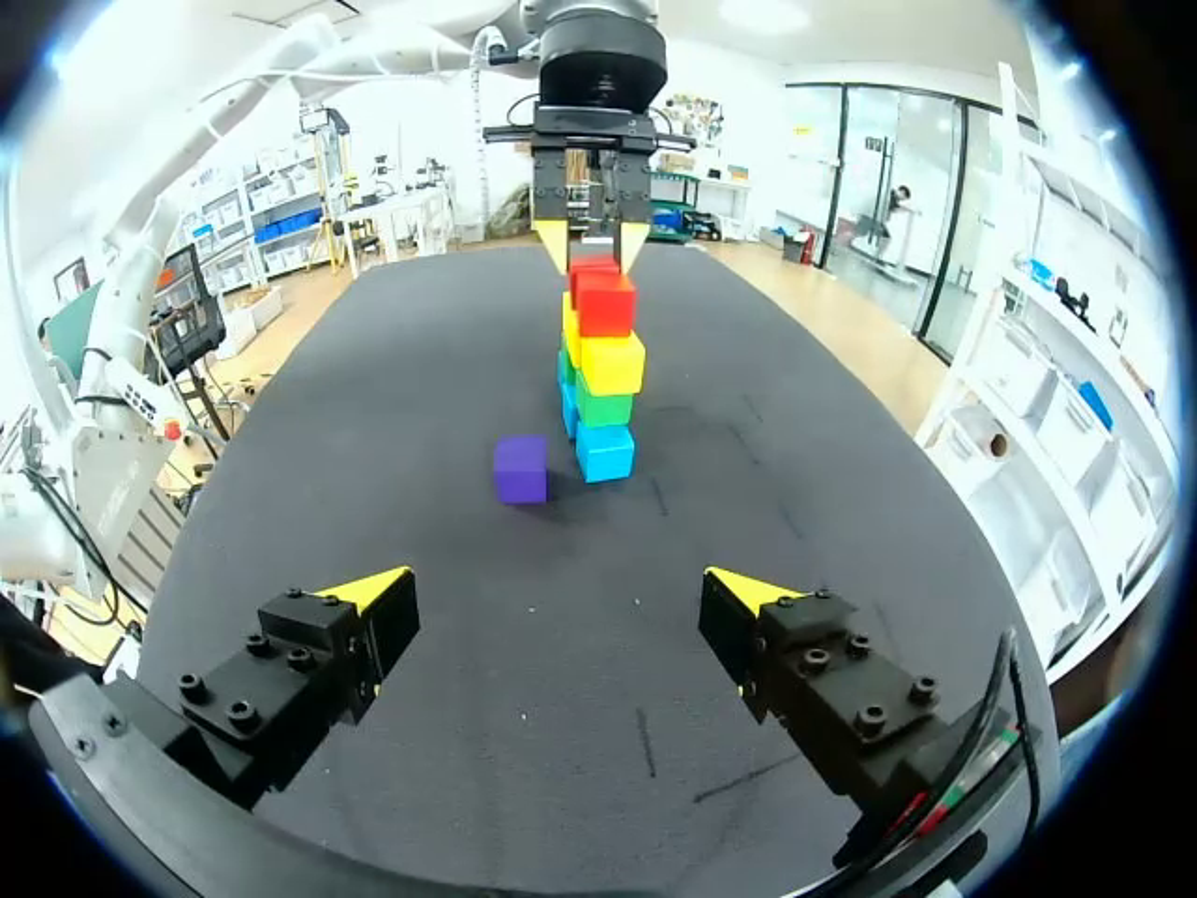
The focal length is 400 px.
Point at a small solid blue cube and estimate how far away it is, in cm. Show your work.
Position in the image: (605, 448)
Edge pixels: (605, 427), (605, 479)
Apparent size = 479 − 427 = 52 px
Actual size ≈ 3.4 cm
Distance from the camera = focal length × actual size ÷ apparent size = 400 × 3.4 ÷ 52 = 26.2 cm
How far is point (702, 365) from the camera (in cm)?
37.2
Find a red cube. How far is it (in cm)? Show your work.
Position in the image: (605, 290)
Edge pixels: (576, 304), (634, 304)
Apparent size = 634 − 576 = 58 px
Actual size ≈ 3.2 cm
Distance from the camera = focal length × actual size ÷ apparent size = 400 × 3.2 ÷ 58 = 22.1 cm
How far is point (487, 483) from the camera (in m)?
0.256
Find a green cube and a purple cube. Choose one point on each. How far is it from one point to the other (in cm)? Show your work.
Green cube: at (595, 410), depth ≈ 24.0 cm
Purple cube: at (520, 457), depth ≈ 23.2 cm
Difference in the image plane ≈ 5.3 cm
Depth difference = 24.0 − 23.2 = 0.8 cm
Total distance = √(difference in the image plane² + depth difference²) = √(5.3² + 0.8²) = 5.4 cm
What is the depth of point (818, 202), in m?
3.485
